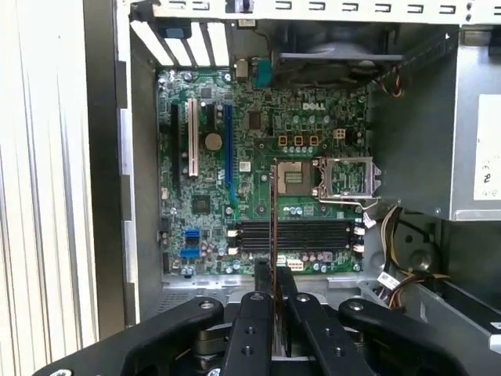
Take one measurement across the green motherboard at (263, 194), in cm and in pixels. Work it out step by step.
Actual size ≈ 20.0 cm
Opposite edges: (262, 88), (264, 257)
Size in pixels = √((264 − 262)² + (257 − 88)²) = 169 px
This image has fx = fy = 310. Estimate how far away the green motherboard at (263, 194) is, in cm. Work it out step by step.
Depth = focal length × actual size / size in pixels = 310 × 20.0 / 169 = 36.7 cm
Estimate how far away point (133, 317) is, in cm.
22.4
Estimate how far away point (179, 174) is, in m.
0.360
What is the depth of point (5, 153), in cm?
36.5
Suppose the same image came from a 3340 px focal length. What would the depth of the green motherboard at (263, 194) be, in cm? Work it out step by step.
Depth = focal length × actual size / size in pixels = 3340 × 20.0 / 169 = 395.3 cm
